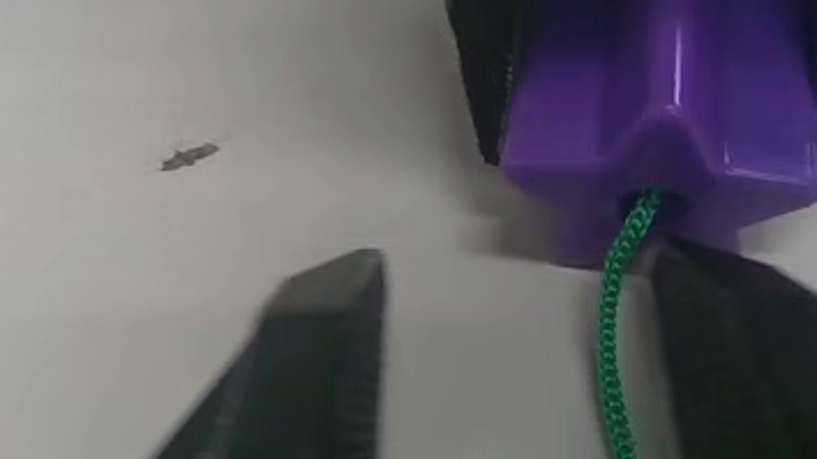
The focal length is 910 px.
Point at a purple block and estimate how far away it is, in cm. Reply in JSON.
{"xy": [661, 79], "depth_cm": 8.8}
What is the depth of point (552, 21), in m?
0.102
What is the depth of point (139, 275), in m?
0.111
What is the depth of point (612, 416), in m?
0.098
